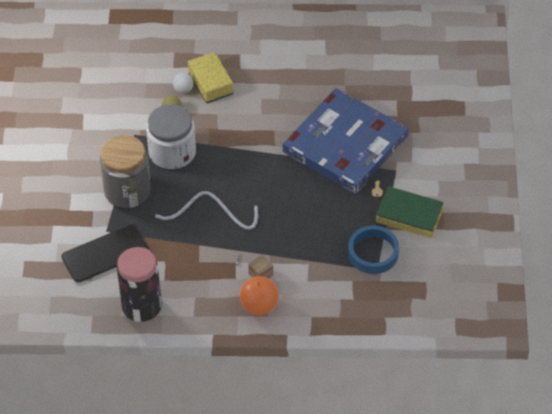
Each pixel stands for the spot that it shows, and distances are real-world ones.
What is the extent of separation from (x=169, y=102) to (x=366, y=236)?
0.48 m

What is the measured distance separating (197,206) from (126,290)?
295 millimetres

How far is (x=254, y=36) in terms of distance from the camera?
12.623ft

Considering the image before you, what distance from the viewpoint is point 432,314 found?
344.2cm

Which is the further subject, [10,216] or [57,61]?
[57,61]

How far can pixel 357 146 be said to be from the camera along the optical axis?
11.948 feet

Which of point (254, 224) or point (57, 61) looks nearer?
point (254, 224)

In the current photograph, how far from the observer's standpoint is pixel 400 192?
11.725ft

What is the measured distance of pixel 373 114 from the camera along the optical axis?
3.69m

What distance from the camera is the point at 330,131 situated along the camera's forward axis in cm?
366.4

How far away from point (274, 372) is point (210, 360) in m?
0.15

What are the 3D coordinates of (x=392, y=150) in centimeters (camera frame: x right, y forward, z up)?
(22.2, 365.7, 10.7)

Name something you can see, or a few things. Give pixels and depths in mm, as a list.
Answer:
- sponge (210, 78): 3735 mm
- ball (183, 83): 3730 mm

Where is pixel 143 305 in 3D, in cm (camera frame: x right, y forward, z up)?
(-23.3, 339.2, -17.4)

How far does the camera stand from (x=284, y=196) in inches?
141.93

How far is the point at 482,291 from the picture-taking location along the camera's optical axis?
136.62 inches

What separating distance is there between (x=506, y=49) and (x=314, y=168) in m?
0.49
